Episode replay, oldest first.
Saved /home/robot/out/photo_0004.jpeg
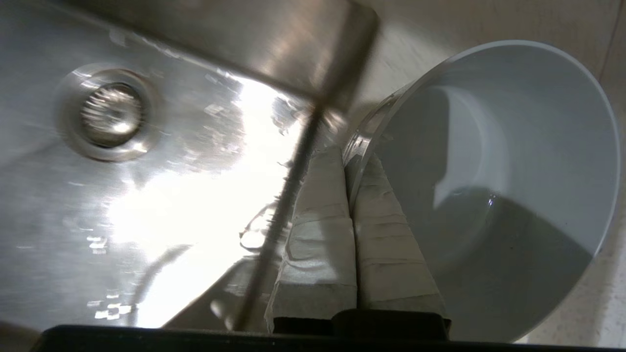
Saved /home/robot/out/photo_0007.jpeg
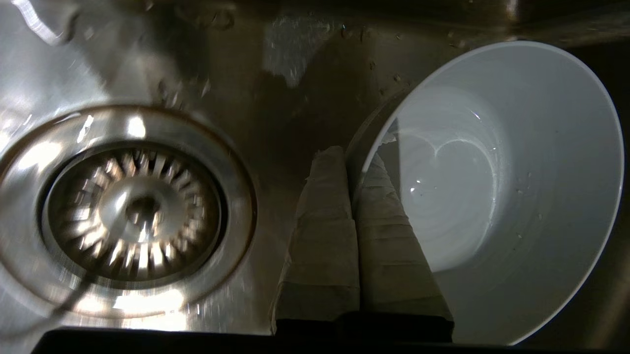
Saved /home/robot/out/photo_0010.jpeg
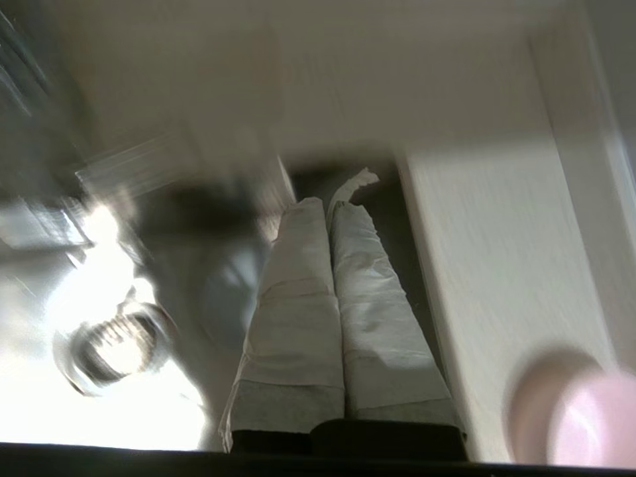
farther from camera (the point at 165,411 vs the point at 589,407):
The point at 165,411.
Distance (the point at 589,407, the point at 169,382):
15.7 inches.
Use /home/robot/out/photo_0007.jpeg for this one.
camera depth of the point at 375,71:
9.7 inches.
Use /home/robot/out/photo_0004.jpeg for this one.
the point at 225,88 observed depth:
16.6 inches.
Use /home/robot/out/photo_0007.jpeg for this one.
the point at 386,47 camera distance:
9.7 inches.
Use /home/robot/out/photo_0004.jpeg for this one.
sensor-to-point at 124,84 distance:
15.9 inches.
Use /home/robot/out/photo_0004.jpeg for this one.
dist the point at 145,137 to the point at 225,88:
4.8 inches.
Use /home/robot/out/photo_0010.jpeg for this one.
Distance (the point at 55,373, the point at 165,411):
4.8 inches.
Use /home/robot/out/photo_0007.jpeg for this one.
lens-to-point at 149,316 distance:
8.6 inches.
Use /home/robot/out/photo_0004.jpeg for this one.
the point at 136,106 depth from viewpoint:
15.9 inches.
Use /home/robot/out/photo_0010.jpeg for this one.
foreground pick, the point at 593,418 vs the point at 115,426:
The point at 593,418.
